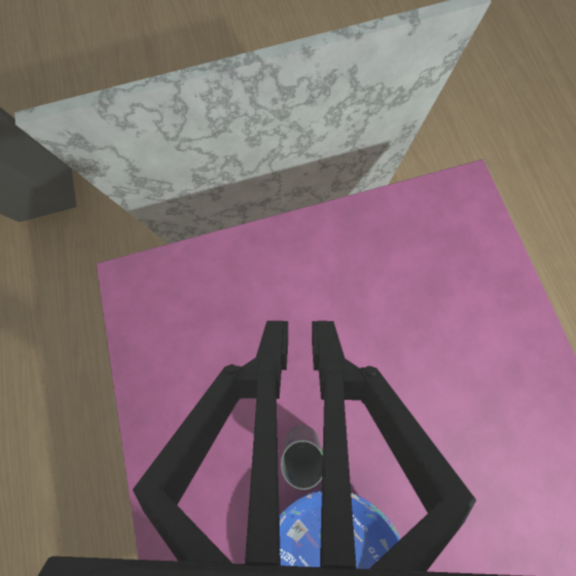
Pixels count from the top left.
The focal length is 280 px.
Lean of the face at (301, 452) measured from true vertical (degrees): 90 deg
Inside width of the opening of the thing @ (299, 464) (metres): 0.048 metres
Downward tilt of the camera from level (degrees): 79 deg
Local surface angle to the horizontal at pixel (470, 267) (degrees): 0 deg
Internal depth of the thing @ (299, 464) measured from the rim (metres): 0.068 metres
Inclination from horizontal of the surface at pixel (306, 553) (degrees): 0 deg
